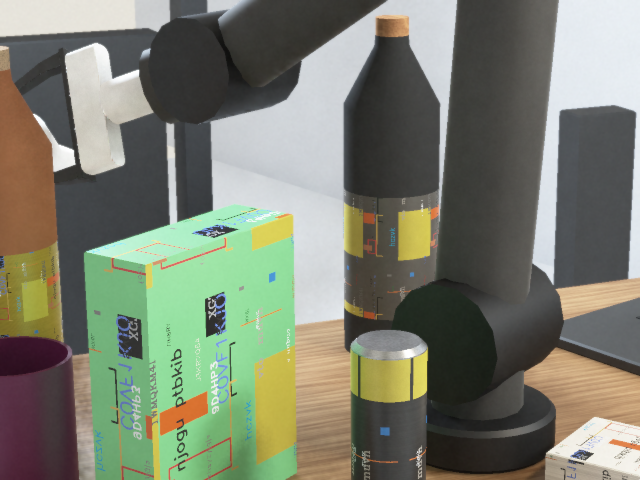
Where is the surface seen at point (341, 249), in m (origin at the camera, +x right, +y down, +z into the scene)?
(0.065, 0.029, 4.529)

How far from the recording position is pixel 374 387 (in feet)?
3.336

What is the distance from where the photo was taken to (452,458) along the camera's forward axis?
3.732 feet

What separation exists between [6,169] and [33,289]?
101 mm

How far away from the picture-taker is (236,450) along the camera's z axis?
3.529ft

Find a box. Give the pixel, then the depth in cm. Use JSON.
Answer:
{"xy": [195, 349], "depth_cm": 102.0}

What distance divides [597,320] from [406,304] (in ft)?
1.216

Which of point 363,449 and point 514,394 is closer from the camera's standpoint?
point 363,449

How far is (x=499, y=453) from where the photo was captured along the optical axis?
3.715ft

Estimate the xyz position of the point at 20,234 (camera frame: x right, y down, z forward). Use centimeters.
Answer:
(-23.4, -0.4, 117.0)

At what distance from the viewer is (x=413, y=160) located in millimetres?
1334

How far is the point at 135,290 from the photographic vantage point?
976 millimetres

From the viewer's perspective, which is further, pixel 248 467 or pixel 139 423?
pixel 248 467

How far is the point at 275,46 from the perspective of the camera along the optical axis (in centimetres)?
126.2

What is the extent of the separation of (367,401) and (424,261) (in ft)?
1.184

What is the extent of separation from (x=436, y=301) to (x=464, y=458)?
0.399ft

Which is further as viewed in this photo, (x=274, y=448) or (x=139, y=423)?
(x=274, y=448)

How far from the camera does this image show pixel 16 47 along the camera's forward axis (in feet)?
9.226
